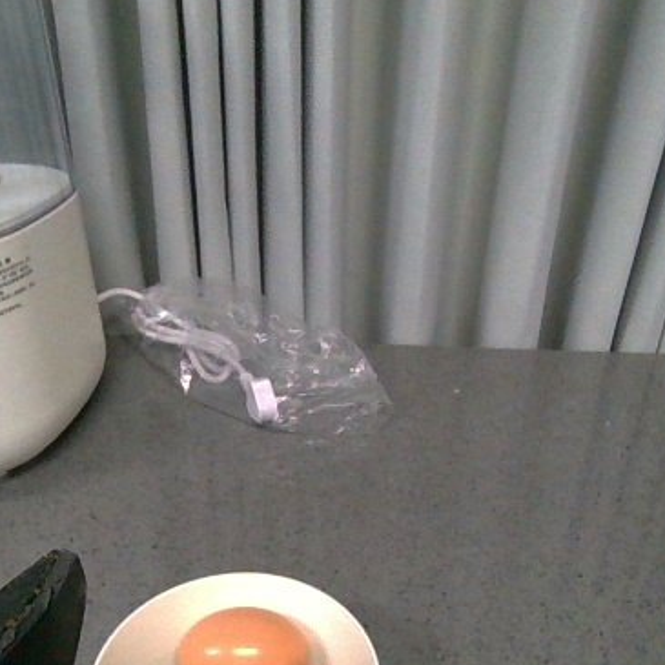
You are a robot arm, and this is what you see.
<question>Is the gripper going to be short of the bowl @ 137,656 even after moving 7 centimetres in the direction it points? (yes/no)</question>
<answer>Yes</answer>
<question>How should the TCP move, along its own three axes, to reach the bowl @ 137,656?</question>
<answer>8.3 centimetres to the left / 18.4 centimetres down / 14.6 centimetres forward</answer>
